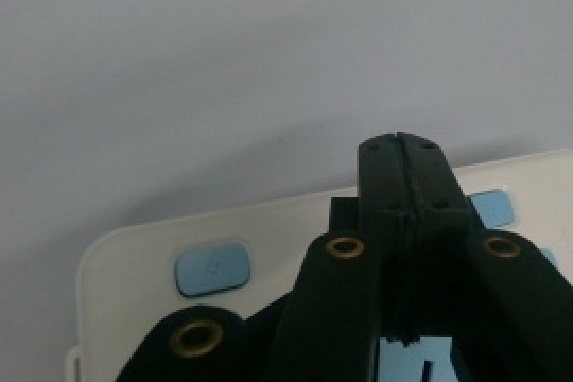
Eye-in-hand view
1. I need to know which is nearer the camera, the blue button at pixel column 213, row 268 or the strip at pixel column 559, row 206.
The blue button.
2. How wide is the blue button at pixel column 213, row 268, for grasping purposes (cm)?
1.2cm.
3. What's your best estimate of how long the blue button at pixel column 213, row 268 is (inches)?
0.7in.
